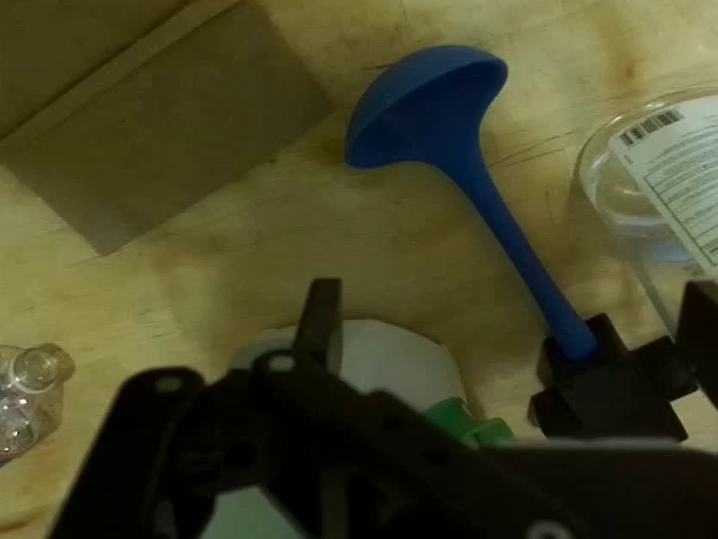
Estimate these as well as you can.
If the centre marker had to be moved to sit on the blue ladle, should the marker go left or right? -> right
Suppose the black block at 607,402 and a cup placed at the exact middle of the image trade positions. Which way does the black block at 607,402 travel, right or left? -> left
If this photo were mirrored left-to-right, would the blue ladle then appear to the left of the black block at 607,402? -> no
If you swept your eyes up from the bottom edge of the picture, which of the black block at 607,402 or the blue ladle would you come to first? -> the black block
